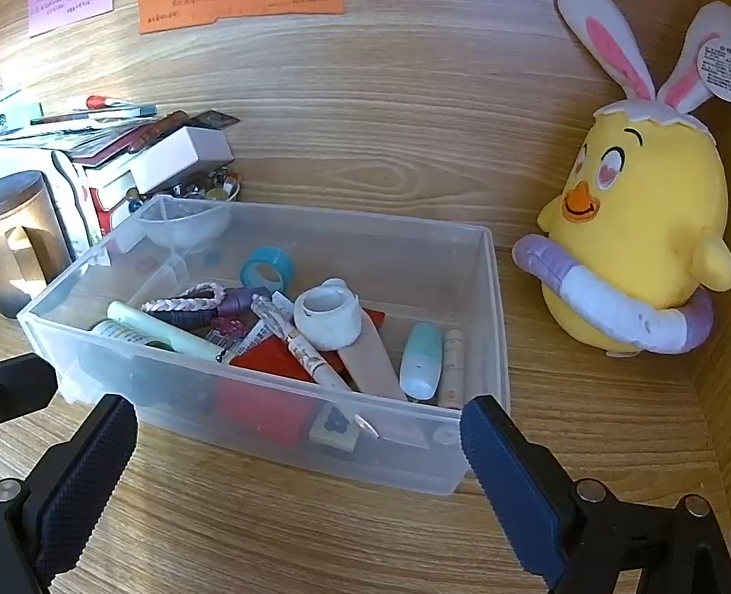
### Which is closer to where the photo was taken from, pixel x=345, y=31 or pixel x=366, y=538? Use a full sentence.
Between pixel x=345, y=31 and pixel x=366, y=538, the one that comes first in depth is pixel x=366, y=538.

### Tell me the distance between the camera and pixel x=626, y=237. Use a full sentence.
The estimated depth of pixel x=626, y=237 from the camera is 22 centimetres.

### What is the direct line distance between pixel x=626, y=237 and pixel x=592, y=266? Use a full sentence.
Pixel x=592, y=266 lies at a distance from pixel x=626, y=237 of about 3 centimetres.

### what is distance between pixel x=366, y=538 and pixel x=200, y=223
Tell me briefly.
Pixel x=366, y=538 and pixel x=200, y=223 sit about 25 centimetres from each other.

### How far is pixel x=11, y=118 from pixel x=516, y=4? Tell me briefly.
Straight-line distance, pixel x=11, y=118 to pixel x=516, y=4: 55 centimetres.

### How far does pixel x=200, y=223 lie from the point of view of this shot? Tell me briefly.
The camera sees pixel x=200, y=223 at a depth of 31 centimetres.

### From where the camera sits, does pixel x=516, y=4 lie nearer than pixel x=11, y=118? True or false?
True

